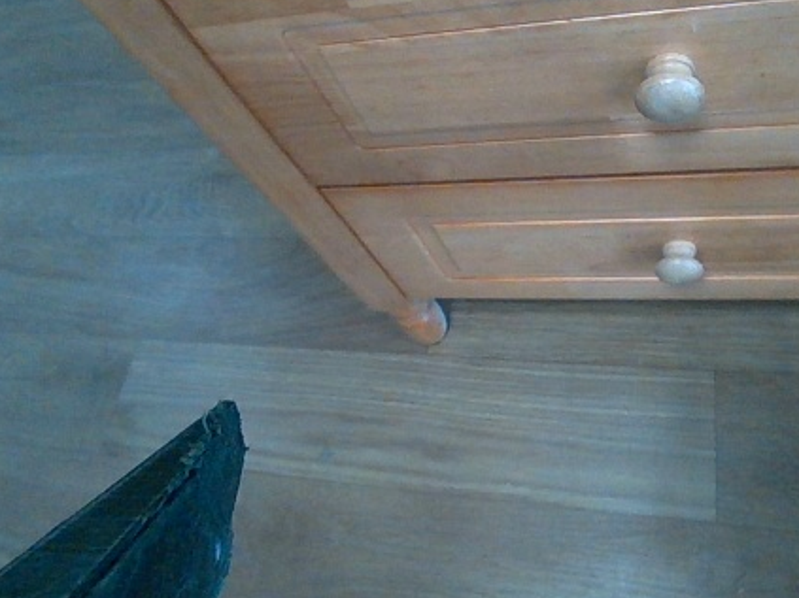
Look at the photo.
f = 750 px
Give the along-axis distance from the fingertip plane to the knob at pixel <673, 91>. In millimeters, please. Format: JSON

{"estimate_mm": 184}

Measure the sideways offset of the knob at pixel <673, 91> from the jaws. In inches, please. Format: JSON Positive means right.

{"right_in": 2.4}

